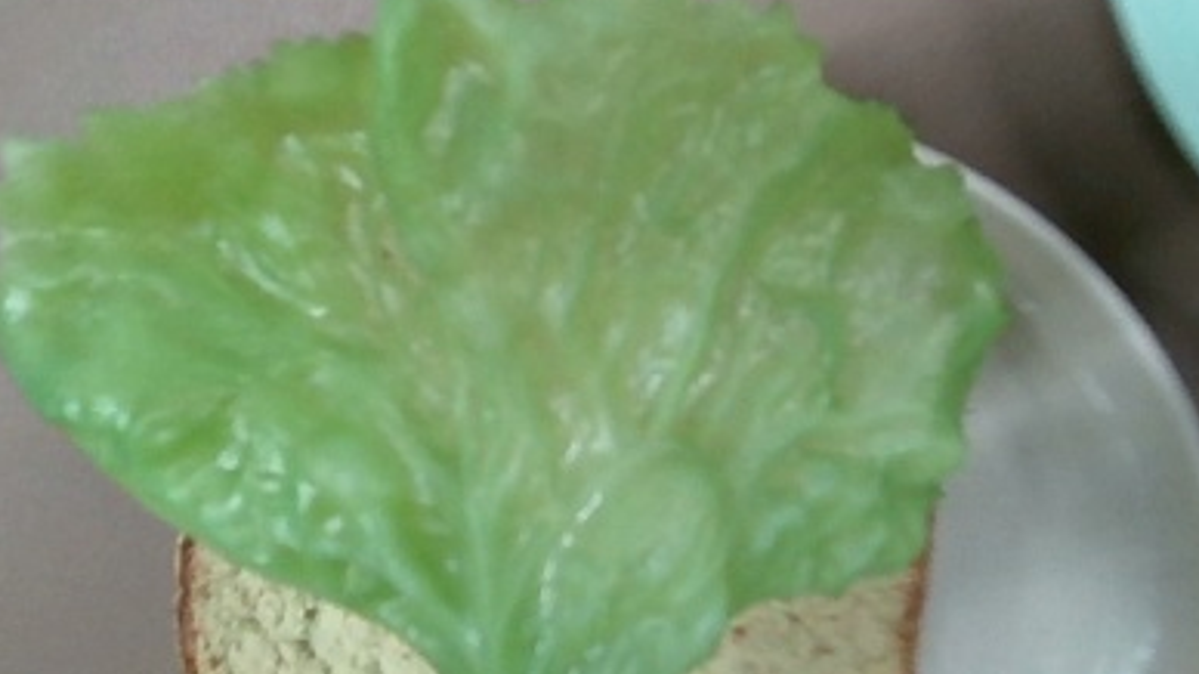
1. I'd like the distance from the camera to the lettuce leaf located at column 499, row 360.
0.121 m
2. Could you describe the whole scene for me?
A large, frilly green lettuce leaf lies over a slice of bread with a brown crust, hiding most of it. A pale, round-edged plate shows on the right, on a dull greyish-brown surface. A bit of something light turquoise peeks in at the top right corner.
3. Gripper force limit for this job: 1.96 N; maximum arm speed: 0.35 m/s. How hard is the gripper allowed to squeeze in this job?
The gripper force is limited to 1.96 N.
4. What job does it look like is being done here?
It looks like a sandwich is being put together.
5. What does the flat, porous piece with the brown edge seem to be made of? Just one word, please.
Bread
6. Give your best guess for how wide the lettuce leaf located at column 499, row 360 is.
0.083 m
